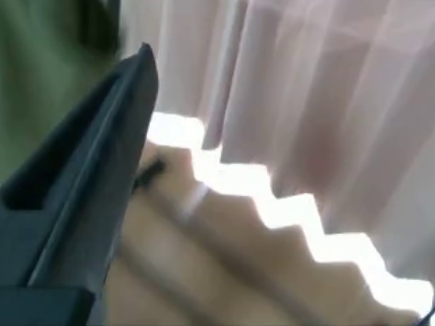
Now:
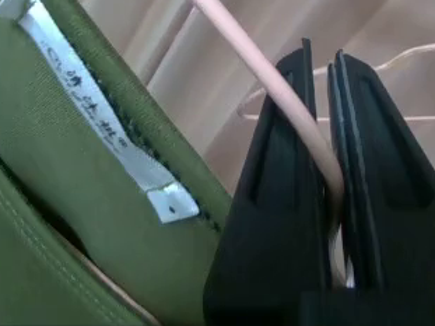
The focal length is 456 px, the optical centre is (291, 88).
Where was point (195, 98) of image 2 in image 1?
[275, 97]
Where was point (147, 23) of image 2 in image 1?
[216, 41]
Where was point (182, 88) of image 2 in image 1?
[262, 91]
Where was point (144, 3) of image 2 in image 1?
[209, 24]
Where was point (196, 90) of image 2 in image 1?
[274, 88]
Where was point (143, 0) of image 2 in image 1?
[207, 22]
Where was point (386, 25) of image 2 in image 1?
out of view
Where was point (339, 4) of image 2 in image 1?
out of view
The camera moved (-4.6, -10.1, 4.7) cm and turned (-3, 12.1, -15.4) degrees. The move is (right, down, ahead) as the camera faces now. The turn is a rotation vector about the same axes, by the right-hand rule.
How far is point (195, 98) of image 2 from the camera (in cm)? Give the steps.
Same point in image 1: (275, 97)
Lens distortion: small
Corrected for the turn = (275, 97) rotated by (3, -12.1, 15.4) degrees = (179, 55)
Disparity in y = 55 - 98 = -43 px
Pixels from centre = 55 - 88 = -33 px
Depth = (focal length * move down - pixels from centre * move ahead) / disparity = (456 * (-10.1) - (-33) * 4.7) / (-43) = (-4605.6 - (-155.1)) / (-43) = -4450.5 / (-43) = 103.5 cm
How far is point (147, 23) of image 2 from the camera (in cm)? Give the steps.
Same point in image 1: (216, 41)
Lens distortion: small
Corrected for the turn = (216, 41) rotated by (3, -12.1, 15.4) degrees = (132, -19)
Disparity in y = -19 - 23 = -42 px
Pixels from centre = -19 - 88 = -107 px
Depth = (focal length * move down - pixels from centre * move ahead) / disparity = (456 * (-10.1) - (-107) * 4.7) / (-42) = (-4605.6 - (-502.9)) / (-42) = -4102.7 / (-42) = 97.7 cm
